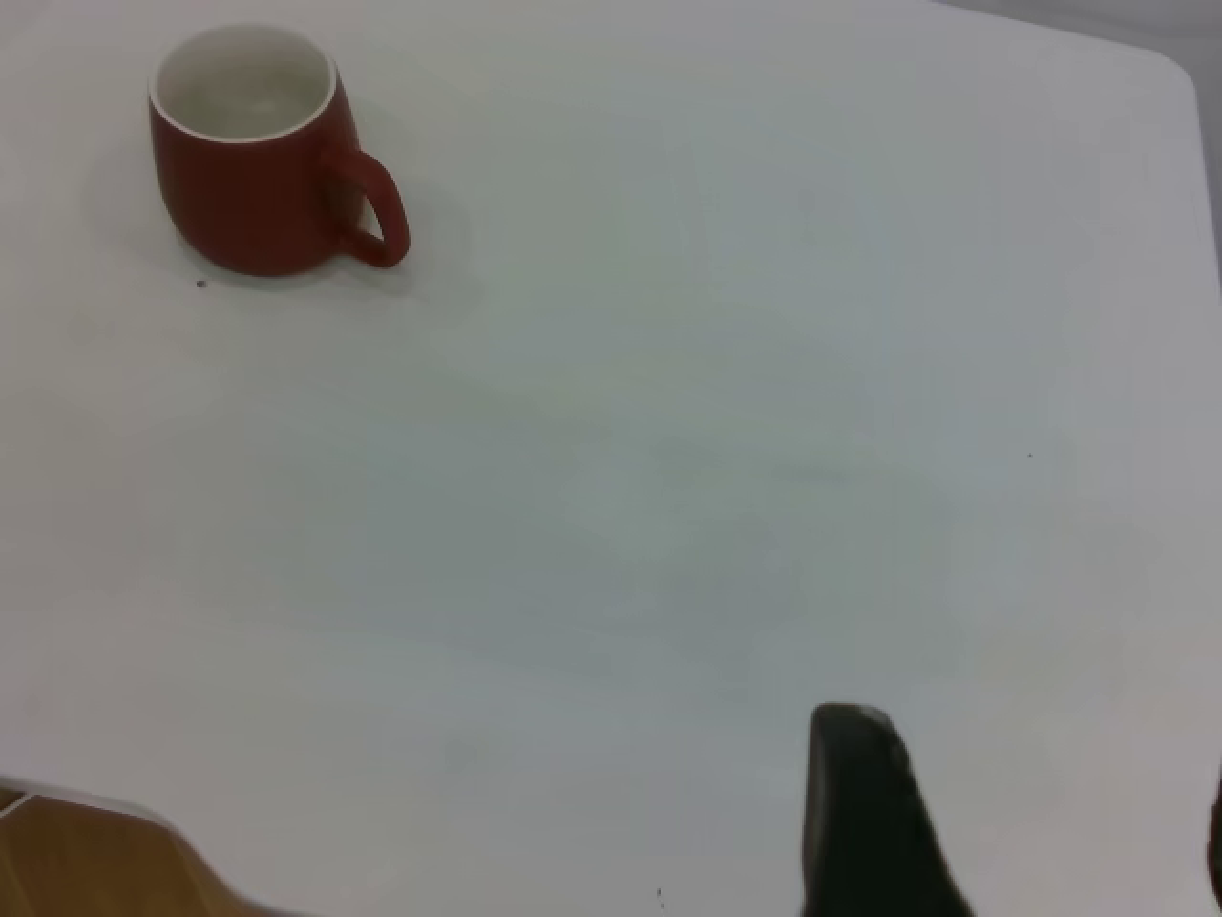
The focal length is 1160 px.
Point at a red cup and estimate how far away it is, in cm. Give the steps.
Pixel: (251, 161)
Edge pixels: (158, 171), (357, 138)
Apparent size = √((357 − 158)² + (171 − 138)²) = 202 px
Actual size ≈ 9.2 cm
Depth = focal length × actual size / apparent size = 1160 × 9.2 / 202 = 52.8 cm
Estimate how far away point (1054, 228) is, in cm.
64.7
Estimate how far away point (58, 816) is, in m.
0.455
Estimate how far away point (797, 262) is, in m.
0.619
